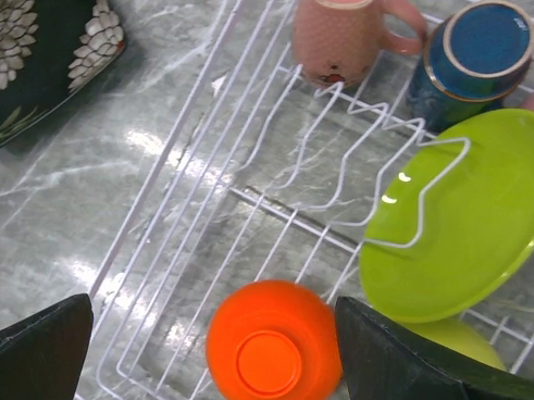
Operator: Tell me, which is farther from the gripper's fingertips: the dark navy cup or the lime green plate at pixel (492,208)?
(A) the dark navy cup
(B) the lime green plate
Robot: (A) the dark navy cup
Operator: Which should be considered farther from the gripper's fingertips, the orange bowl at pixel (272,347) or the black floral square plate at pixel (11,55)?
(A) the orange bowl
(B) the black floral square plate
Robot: (B) the black floral square plate
